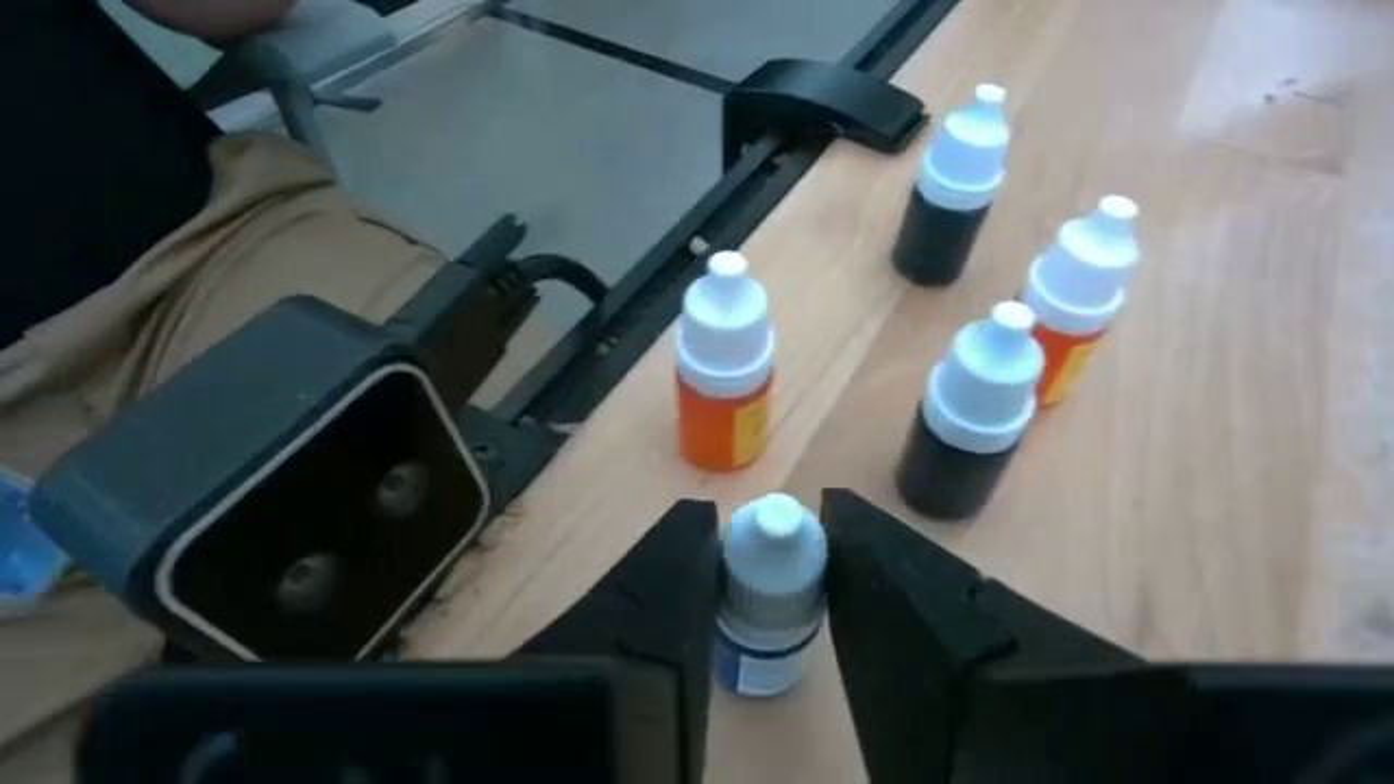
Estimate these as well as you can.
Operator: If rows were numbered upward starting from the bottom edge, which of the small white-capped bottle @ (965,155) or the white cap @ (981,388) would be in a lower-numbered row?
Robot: The white cap
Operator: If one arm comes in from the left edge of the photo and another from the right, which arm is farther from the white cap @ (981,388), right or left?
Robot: Left
